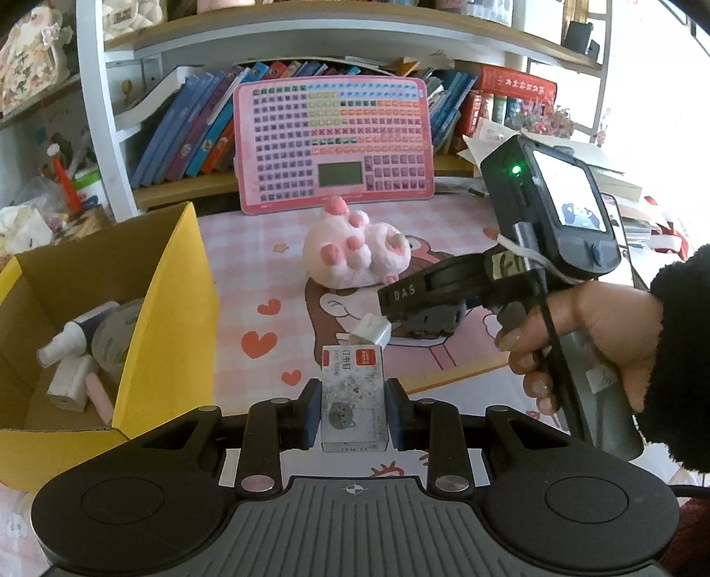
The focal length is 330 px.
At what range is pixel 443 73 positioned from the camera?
1.714ft

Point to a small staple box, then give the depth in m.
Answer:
[353, 395], 0.133 m

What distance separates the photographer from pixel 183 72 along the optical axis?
39.2 centimetres

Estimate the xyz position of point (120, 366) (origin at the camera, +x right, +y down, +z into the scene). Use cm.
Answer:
(-19.0, 4.8, 21.5)

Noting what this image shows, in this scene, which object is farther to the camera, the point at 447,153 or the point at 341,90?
the point at 447,153

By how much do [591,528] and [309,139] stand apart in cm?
53.1

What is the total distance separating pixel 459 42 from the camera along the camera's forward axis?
0.571 m

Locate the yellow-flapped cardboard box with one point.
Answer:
(89, 337)

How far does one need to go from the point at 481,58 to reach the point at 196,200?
74.6 cm

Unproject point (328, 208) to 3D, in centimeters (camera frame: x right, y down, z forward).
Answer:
(-2.9, -9.9, 32.4)

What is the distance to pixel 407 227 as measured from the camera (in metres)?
0.458

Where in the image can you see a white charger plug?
[371, 331]

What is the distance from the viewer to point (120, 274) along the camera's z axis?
26.8cm

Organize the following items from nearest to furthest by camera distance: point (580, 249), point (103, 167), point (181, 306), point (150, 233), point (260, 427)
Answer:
point (260, 427) < point (580, 249) < point (181, 306) < point (150, 233) < point (103, 167)

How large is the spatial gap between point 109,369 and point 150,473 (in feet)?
0.737

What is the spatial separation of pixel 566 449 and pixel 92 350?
1.038 ft

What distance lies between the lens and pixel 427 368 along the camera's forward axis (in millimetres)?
277

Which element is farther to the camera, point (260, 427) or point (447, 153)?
point (447, 153)

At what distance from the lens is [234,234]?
440 millimetres

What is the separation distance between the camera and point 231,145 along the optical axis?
497 mm
